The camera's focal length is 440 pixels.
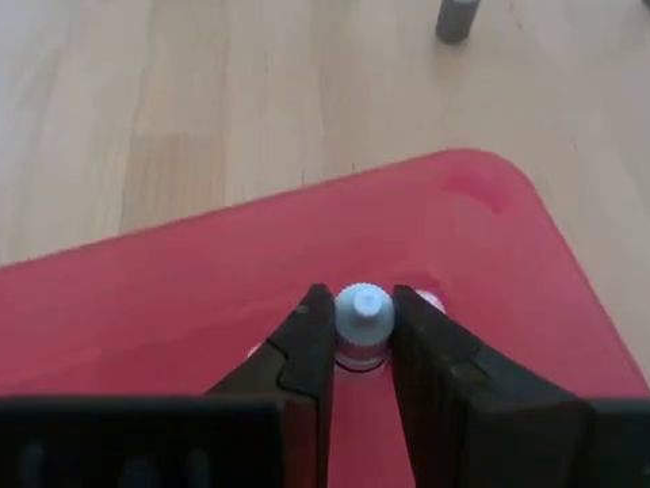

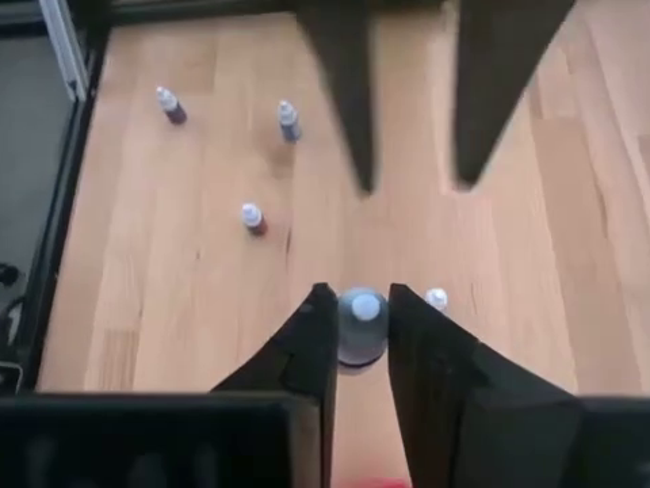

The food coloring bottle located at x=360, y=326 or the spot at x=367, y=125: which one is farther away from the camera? the spot at x=367, y=125
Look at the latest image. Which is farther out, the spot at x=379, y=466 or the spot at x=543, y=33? the spot at x=379, y=466
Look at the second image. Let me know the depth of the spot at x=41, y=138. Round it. 155 cm
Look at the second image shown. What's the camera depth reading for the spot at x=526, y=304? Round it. 38 cm
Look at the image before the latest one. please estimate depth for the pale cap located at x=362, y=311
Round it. 9 cm
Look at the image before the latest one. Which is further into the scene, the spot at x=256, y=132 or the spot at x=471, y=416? the spot at x=256, y=132
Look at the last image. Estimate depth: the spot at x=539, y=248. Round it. 39 cm
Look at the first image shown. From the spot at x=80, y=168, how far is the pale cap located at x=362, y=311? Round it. 18 cm
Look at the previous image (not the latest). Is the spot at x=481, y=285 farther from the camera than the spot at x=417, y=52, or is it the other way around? the spot at x=417, y=52
